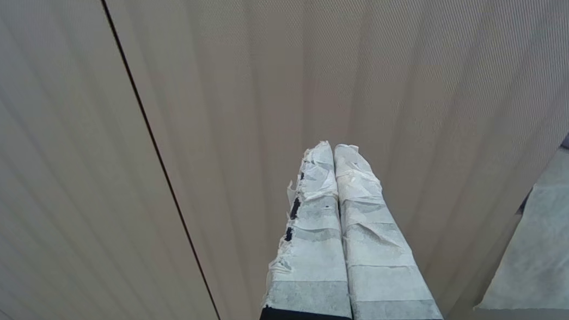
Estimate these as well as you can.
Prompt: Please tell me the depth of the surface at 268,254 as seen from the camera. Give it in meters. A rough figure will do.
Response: 0.48 m

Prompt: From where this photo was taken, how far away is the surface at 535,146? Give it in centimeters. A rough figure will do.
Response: 33 cm

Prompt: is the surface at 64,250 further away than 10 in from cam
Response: Yes

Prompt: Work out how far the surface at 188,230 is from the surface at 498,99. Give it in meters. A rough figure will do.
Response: 0.38 m

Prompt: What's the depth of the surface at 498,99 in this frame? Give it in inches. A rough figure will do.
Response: 12 in

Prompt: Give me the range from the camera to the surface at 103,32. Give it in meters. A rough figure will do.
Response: 0.29 m

